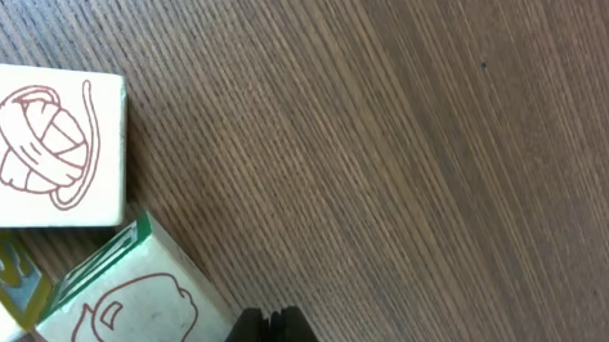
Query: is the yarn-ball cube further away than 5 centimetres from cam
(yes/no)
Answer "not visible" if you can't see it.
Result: Yes
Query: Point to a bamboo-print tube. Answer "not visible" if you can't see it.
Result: not visible
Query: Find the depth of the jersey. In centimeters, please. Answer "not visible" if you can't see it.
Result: not visible
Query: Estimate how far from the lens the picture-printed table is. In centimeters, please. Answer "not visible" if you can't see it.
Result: not visible
